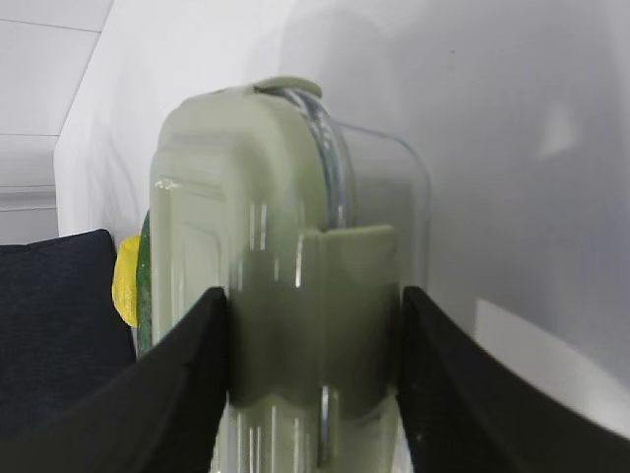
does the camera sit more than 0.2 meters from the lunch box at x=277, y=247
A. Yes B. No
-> B
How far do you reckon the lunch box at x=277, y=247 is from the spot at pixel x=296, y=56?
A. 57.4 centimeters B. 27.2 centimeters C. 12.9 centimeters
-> C
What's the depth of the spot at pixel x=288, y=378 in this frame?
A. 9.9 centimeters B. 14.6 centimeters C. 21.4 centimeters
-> A
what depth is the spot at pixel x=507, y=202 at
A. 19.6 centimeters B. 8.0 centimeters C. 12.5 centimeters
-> C
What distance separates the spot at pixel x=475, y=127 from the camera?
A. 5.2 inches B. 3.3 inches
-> A
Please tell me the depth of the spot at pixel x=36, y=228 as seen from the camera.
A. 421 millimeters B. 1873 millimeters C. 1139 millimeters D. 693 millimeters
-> C
